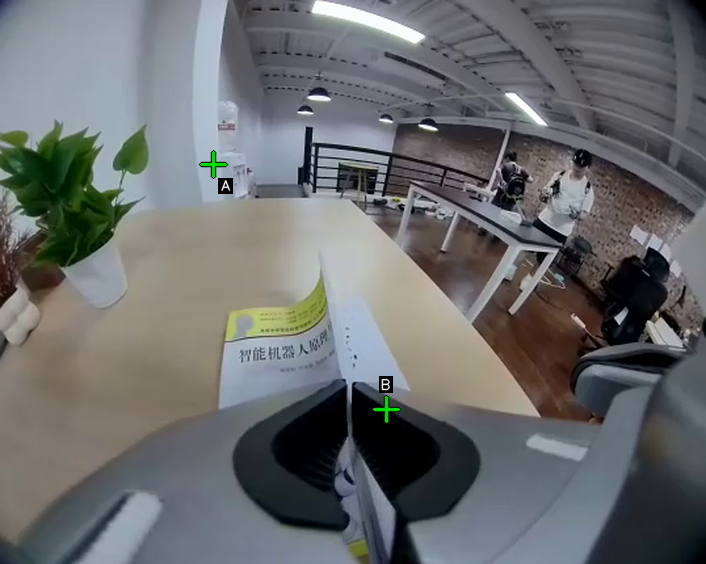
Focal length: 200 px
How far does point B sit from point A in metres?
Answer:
1.67
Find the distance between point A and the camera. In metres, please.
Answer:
1.09
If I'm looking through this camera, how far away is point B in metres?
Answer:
0.07
